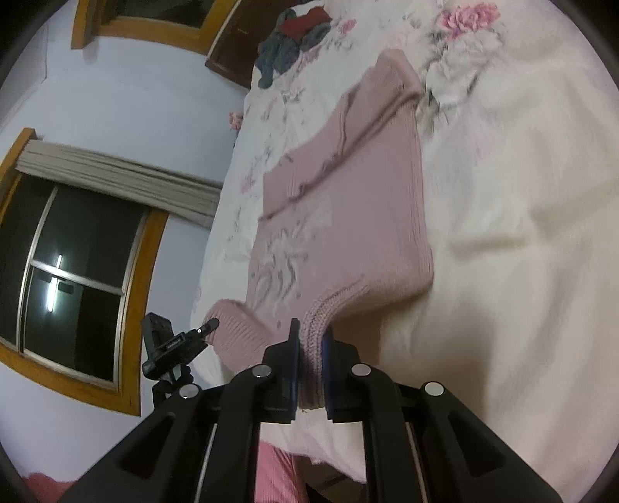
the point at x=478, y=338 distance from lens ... 5.1 in.
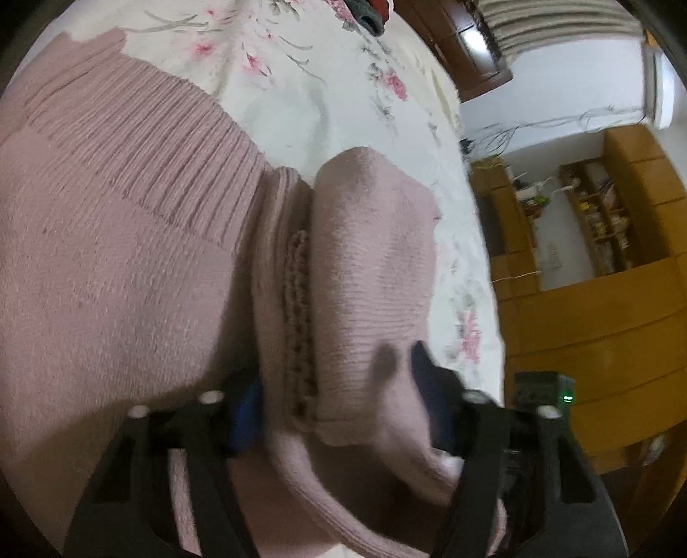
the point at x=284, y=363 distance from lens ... 4.2 in.
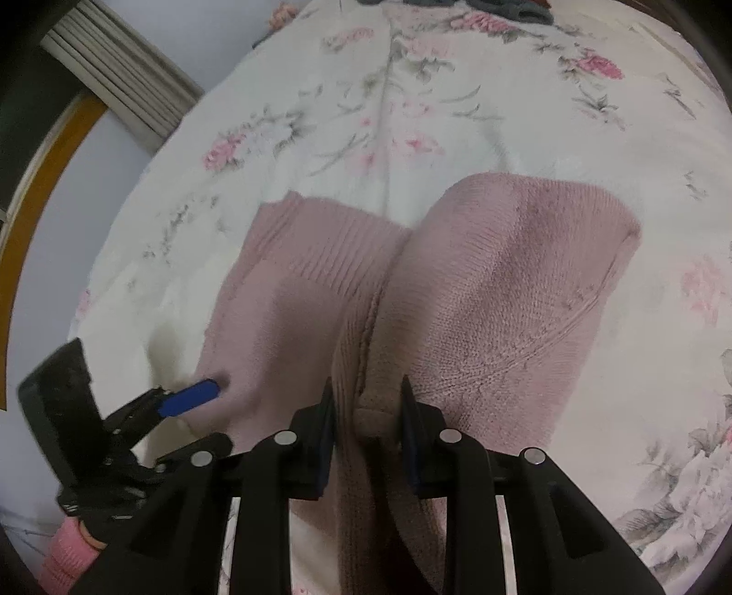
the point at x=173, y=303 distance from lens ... 12.0 in.
